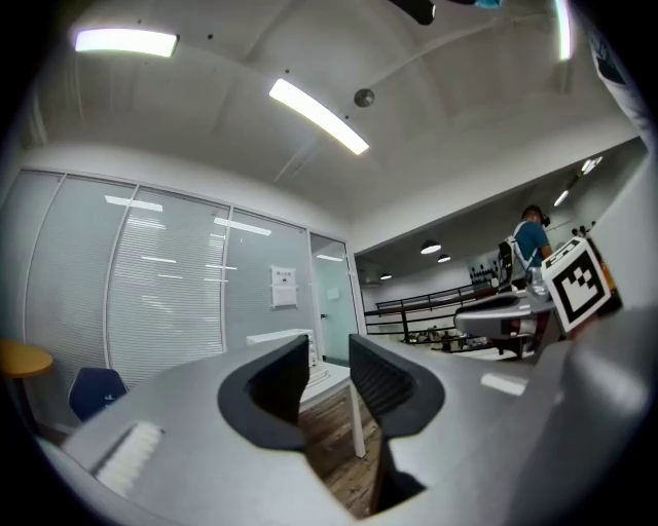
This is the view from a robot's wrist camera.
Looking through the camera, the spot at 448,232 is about 4.55 m away.
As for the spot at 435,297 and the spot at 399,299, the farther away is the spot at 399,299.
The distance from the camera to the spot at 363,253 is 2.93 m.
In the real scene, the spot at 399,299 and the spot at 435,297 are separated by 1.61 m, point to point.
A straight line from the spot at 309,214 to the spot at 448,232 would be 4.92 m long.
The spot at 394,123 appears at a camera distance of 1.83 m.
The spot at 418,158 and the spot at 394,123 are 0.70 m apart.
